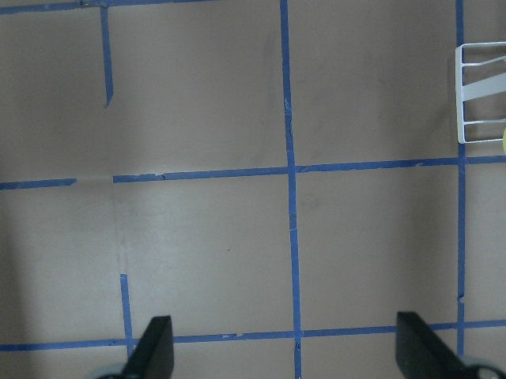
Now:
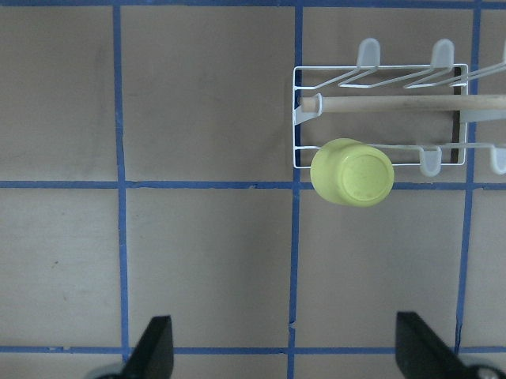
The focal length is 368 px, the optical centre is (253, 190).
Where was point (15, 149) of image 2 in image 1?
[189, 142]
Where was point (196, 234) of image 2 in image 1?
[364, 214]
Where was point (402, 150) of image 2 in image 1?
out of view
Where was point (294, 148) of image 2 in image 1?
[462, 123]
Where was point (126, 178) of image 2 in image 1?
[296, 163]
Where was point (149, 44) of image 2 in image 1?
[316, 33]
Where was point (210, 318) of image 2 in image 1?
[380, 297]
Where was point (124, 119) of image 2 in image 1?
[293, 107]
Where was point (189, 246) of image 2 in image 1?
[358, 227]
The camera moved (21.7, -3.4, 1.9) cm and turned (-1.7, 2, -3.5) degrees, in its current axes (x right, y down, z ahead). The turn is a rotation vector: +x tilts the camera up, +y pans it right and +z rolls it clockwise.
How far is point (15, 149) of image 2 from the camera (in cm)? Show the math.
In image 1: (189, 142)
Lens distortion: small
With the camera's turn undone = (189, 142) rotated by (1.7, -2, 3.5) degrees = (179, 126)
Disparity in x = 179 - 15 = 164 px
Pixels from centre = 179 - 253 = -74 px
Depth = (focal length * move right - pixels from centre * move ahead) / disparity = (368 * 21.7 - (-74) * 1.9) / 164 = (7985.6 - (-140.6)) / 164 = 8126.2 / 164 = 49.5 cm
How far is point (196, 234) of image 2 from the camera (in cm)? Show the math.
In image 1: (364, 214)
Lens distortion: small
With the camera's turn undone = (364, 214) rotated by (1.7, -2, 3.5) degrees = (349, 209)
Disparity in x = 349 - 196 = 153 px
Pixels from centre = 349 - 253 = 96 px
Depth = (focal length * move right - pixels from centre * move ahead) / disparity = (368 * 21.7 - 96 * 1.9) / 153 = (7985.6 - 182.4) / 153 = 7803.2 / 153 = 51.0 cm
